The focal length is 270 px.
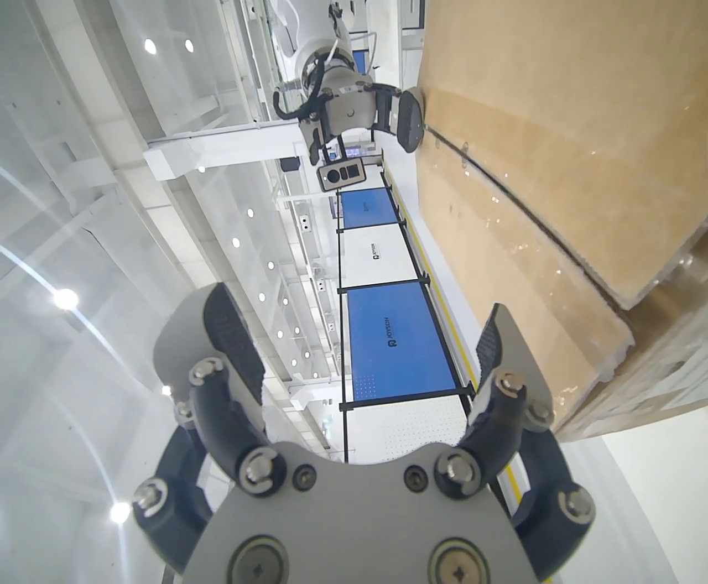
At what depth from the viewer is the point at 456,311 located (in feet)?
8.073

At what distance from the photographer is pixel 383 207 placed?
4.429 metres

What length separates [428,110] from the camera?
25.7 cm

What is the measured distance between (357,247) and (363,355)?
1.705 m

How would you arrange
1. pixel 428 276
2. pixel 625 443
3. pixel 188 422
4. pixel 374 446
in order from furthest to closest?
pixel 428 276 → pixel 374 446 → pixel 625 443 → pixel 188 422

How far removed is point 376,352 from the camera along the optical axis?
8.672 ft

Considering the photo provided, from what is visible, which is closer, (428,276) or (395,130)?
(395,130)

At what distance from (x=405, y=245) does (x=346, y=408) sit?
7.642 ft

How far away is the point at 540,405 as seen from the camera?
80mm

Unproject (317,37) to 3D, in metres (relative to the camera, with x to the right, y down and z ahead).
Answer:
(-0.050, -0.286, 0.281)

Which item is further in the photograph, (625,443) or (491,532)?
(625,443)

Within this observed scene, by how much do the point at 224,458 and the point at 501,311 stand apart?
113mm

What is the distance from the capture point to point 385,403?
229.9 centimetres

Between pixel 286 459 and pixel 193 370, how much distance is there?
37 millimetres

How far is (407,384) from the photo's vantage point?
7.898 feet

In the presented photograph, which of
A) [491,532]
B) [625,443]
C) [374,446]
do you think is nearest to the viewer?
[491,532]

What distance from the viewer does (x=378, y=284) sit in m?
3.264

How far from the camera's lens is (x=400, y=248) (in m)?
3.708

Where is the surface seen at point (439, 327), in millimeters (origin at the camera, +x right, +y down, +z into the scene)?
(828, 369, 2794)

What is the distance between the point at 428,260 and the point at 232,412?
3183mm

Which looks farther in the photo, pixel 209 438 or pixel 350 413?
pixel 350 413

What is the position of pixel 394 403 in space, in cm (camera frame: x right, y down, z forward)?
(29.3, 97.1, 229.4)

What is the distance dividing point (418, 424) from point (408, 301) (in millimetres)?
1344
